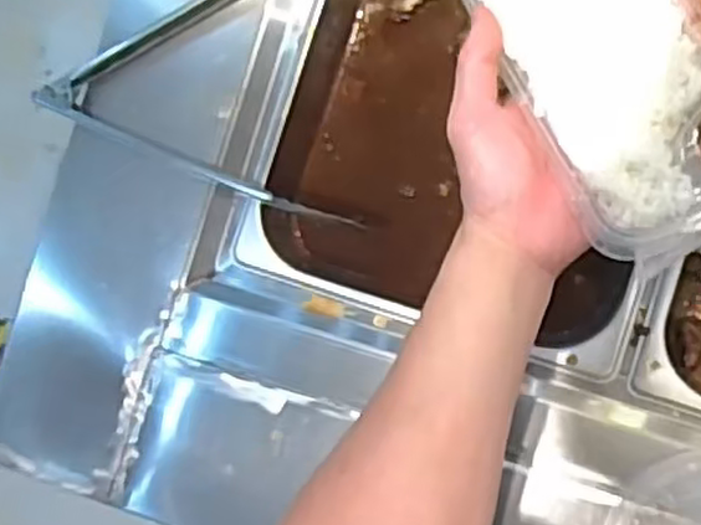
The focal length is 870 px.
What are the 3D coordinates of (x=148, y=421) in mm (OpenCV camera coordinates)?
(-158, 126, 701)

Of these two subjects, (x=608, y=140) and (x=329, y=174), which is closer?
(x=608, y=140)

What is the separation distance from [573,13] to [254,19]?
32.0cm

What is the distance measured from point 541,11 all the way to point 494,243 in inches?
5.27

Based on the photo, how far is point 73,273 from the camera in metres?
0.723

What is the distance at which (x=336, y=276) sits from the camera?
0.713m

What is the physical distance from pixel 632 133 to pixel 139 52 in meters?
0.432

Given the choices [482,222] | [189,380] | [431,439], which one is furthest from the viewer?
[189,380]

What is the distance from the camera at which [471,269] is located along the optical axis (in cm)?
45.6

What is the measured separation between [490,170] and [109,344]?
1.243 ft

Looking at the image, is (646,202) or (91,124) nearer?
(646,202)

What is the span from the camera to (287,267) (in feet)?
2.325

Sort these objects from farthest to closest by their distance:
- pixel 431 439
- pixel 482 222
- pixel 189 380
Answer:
pixel 189 380
pixel 482 222
pixel 431 439

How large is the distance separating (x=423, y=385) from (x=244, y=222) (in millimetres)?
319

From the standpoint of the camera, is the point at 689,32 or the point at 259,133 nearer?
the point at 689,32

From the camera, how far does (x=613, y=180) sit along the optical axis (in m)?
0.441

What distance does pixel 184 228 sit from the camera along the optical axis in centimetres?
71.2

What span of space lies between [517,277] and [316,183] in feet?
1.066

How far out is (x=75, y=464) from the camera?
2.311 ft

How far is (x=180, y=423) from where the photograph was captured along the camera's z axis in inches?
27.27

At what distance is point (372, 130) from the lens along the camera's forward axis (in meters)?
0.737

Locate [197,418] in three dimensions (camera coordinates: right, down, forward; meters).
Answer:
(-0.118, 0.122, 0.687)

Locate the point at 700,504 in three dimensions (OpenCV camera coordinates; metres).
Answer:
(0.250, 0.173, 0.598)
